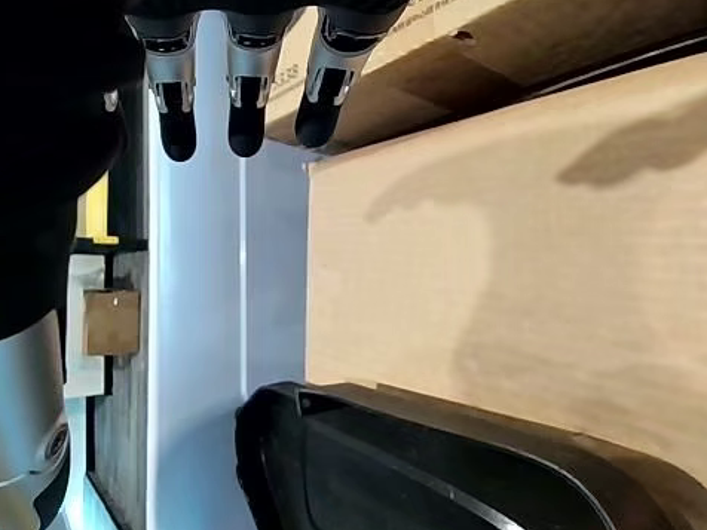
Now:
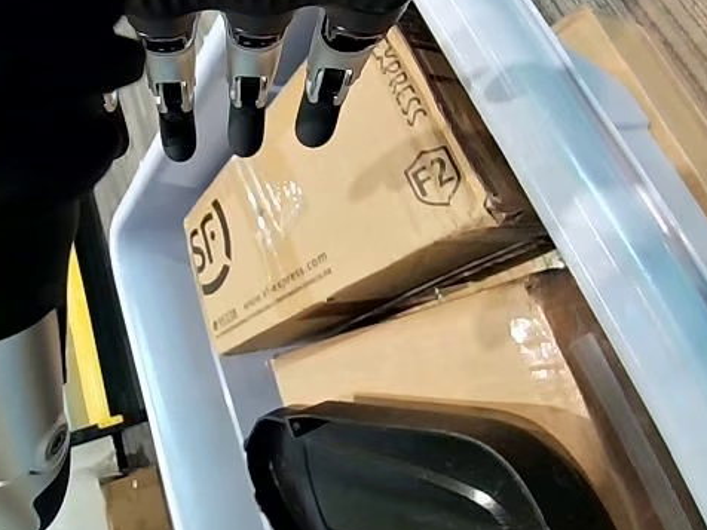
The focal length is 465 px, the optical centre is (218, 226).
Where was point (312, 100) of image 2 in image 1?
on the gripper
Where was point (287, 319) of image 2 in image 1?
[376, 75]
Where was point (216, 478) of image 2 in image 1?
[213, 273]
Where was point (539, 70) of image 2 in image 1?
out of view
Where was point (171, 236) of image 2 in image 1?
out of view
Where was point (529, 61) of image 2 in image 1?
out of view
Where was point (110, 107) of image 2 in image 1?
on the gripper
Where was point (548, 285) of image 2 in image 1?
out of view
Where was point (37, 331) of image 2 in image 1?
on the gripper
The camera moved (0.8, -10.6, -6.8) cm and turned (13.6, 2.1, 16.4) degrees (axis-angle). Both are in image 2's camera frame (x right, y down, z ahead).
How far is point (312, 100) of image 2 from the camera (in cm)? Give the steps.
Same point in image 1: it moves with the camera, so can't triangulate
Depth ~ 15.1 cm
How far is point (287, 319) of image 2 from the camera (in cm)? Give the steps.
Same point in image 1: (376, 75)
Lens distortion: small
With the camera's turn undone = (376, 75) rotated by (-13.6, -2.1, -16.4) degrees = (319, 157)
Disparity in y = 157 - 319 = -162 px
Pixels from centre = 157 - 226 = -69 px
Depth = (focal length * move down - pixels from centre * move ahead) / disparity = (465 * (-10.6) - (-69) * (-6.8)) / (-162) = (-4929 - 469.2) / (-162) = -5398.2 / (-162) = 33.3 cm
